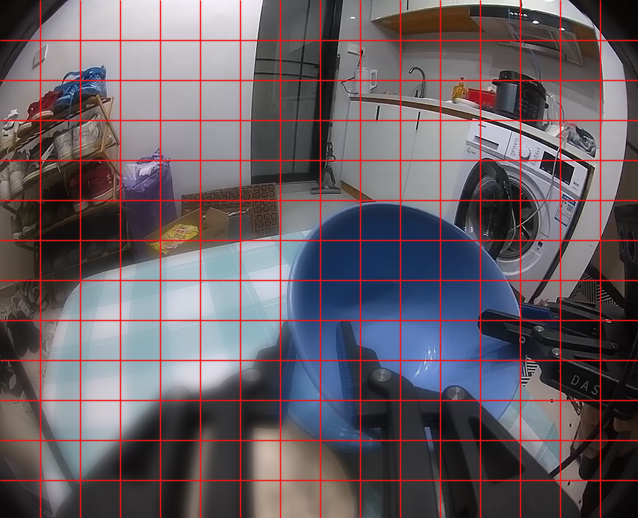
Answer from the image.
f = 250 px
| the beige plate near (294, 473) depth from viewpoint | 17 centimeters |
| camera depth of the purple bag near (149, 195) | 69 centimeters |
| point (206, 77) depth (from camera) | 77 centimeters |
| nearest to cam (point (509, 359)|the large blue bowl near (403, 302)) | point (509, 359) |
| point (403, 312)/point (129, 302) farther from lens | point (129, 302) |
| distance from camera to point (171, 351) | 27 centimeters |
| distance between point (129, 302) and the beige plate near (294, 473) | 37 centimeters |
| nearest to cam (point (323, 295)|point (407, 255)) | point (323, 295) |
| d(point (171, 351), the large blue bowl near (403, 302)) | 29 centimeters |
